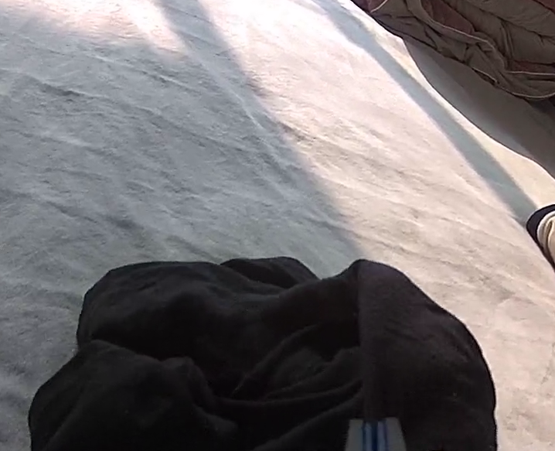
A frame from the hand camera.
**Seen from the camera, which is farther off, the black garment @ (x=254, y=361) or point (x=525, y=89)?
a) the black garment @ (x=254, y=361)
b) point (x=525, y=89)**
b

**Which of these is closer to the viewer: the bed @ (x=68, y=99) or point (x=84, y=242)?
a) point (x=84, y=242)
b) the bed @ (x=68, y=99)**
a

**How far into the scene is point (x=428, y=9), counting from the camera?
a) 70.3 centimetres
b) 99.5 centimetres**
b

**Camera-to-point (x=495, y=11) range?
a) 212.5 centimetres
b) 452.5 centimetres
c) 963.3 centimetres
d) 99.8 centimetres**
d

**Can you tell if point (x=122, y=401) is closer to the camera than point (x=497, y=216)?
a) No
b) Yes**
b

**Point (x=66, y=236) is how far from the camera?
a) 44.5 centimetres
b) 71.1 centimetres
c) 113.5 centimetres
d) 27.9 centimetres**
d

